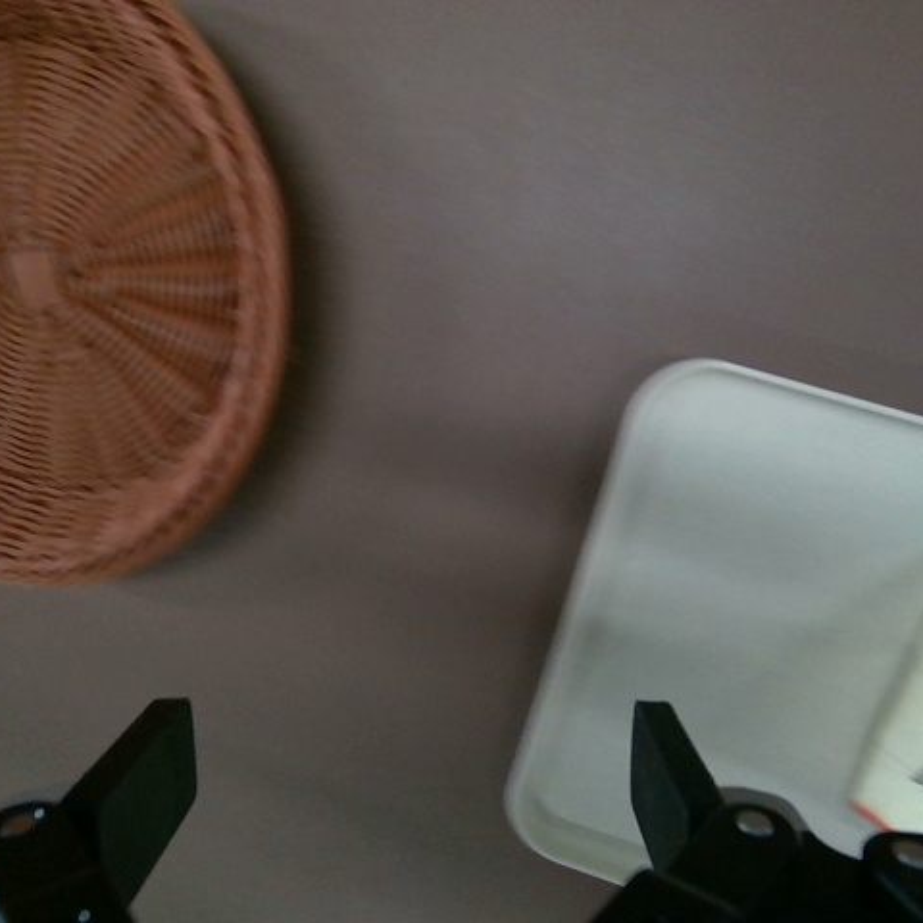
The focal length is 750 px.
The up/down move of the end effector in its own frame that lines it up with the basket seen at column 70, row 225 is 13.7 centimetres up.
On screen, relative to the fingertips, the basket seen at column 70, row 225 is higher.
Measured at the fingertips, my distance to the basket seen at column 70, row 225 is 32.3 centimetres.
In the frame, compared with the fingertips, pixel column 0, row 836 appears lower.
